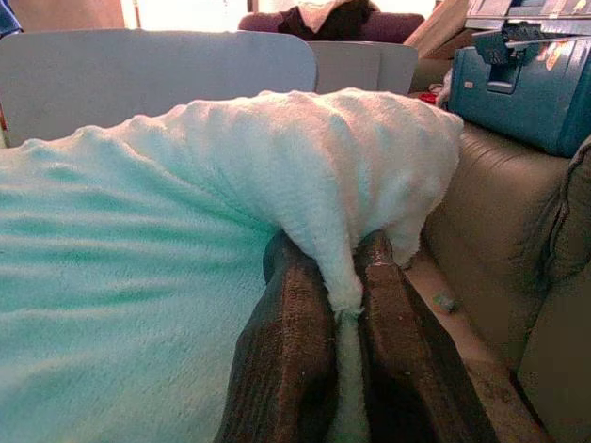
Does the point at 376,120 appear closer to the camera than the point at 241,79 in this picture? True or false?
True

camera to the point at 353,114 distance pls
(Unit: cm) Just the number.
10.7

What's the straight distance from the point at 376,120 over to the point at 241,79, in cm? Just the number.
32.5

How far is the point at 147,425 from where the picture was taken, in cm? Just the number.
7.8

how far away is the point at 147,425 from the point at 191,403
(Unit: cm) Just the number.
0.9

